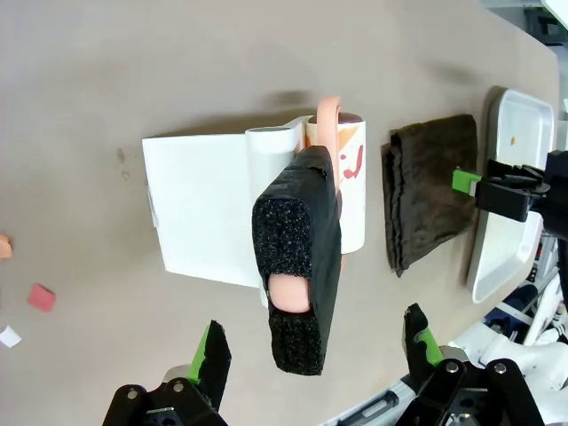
The distance between the lens and the surface at 534,39 is 42.6 cm.
In this image, the depth of the surface at 233,212 is roughly 19.4 cm.
The segment joining the surface at 233,212 and the surface at 510,335 has a length of 242.3 cm.
From the lens, the surface at 72,57 is about 16.2 cm away.
The camera depth at the surface at 555,200 is 23.7 cm.
The surface at 34,272 lies at roughly 18.8 cm from the camera.
